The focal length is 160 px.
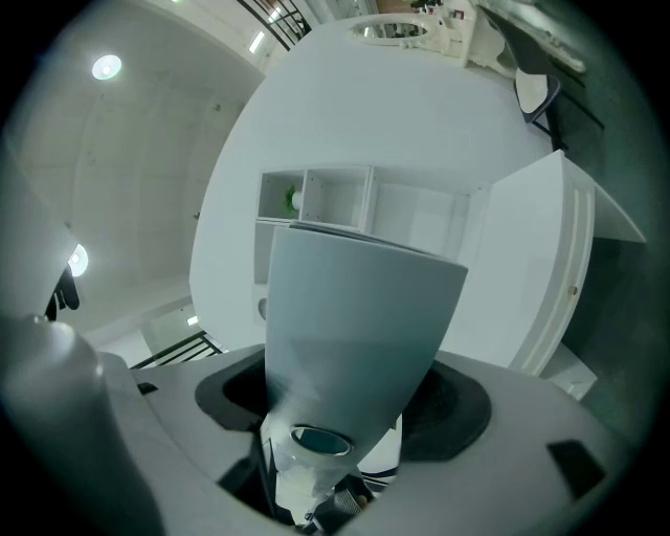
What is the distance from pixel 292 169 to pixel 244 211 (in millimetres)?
730

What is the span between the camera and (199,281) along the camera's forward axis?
168.2 cm

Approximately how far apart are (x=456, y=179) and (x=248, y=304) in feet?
5.692

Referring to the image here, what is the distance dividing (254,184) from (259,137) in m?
0.428

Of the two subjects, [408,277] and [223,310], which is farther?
[223,310]

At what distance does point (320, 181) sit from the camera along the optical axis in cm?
82.1

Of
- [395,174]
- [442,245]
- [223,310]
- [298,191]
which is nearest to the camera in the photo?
[395,174]

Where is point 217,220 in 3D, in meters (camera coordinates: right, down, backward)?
(-1.201, -0.487, -1.342)

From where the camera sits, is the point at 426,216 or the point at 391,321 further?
the point at 426,216

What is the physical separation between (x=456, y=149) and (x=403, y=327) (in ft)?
3.301

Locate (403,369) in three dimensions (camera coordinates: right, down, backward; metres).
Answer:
(0.032, 0.048, -0.065)

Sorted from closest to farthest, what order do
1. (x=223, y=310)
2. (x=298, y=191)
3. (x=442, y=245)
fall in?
1. (x=442, y=245)
2. (x=298, y=191)
3. (x=223, y=310)

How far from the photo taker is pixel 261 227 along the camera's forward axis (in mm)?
878

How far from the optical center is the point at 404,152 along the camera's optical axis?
694 mm

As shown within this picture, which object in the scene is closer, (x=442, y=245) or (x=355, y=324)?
(x=355, y=324)

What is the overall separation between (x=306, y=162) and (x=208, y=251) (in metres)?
1.439

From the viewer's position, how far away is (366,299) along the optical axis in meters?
0.062

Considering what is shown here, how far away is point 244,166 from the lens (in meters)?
1.114

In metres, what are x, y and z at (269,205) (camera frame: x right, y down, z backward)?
(-0.406, -0.383, -0.884)

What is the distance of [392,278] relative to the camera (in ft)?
0.197

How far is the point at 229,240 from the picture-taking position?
4.288 ft

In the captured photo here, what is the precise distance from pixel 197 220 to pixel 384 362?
4.491 metres

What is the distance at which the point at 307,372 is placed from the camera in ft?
0.227
